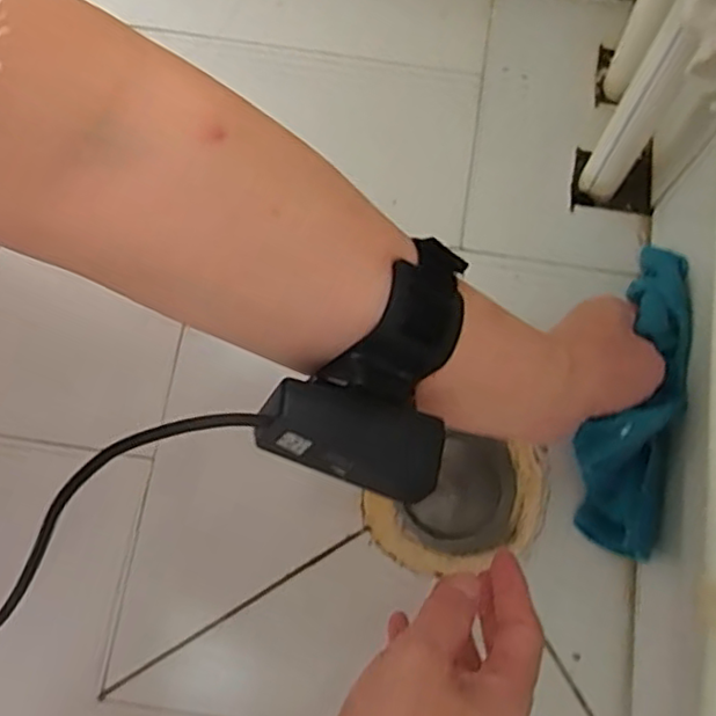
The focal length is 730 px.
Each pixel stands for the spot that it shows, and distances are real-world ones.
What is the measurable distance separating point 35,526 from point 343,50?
374 millimetres

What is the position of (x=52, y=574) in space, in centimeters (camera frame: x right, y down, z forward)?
(-17.8, 12.6, 42.9)

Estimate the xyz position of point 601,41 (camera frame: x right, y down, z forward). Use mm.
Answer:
(172, -223, 513)

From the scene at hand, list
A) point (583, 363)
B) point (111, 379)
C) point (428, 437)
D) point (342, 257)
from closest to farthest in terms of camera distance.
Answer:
point (342, 257)
point (428, 437)
point (583, 363)
point (111, 379)

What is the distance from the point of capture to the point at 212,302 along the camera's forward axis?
26.1 cm

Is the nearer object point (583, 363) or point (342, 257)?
point (342, 257)

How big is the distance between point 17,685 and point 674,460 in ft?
1.223

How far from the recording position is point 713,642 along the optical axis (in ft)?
0.714

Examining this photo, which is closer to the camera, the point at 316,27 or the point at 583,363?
the point at 583,363

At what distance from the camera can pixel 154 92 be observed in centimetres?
21.7

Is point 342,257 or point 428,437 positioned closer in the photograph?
point 342,257

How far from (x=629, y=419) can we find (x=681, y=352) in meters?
0.066

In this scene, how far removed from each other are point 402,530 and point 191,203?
0.904 ft

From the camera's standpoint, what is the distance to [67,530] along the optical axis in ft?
1.429

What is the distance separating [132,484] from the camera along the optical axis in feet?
1.440

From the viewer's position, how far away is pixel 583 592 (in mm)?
422

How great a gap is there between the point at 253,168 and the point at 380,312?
0.071 m

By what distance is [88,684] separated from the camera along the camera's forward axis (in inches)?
16.07

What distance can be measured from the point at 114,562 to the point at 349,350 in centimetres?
24.1

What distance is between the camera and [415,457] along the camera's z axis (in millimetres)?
277

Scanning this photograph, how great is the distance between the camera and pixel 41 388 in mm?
470

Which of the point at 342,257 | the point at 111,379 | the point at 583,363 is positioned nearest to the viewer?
the point at 342,257

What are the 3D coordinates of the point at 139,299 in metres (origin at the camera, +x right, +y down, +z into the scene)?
(-0.080, -0.021, 0.268)
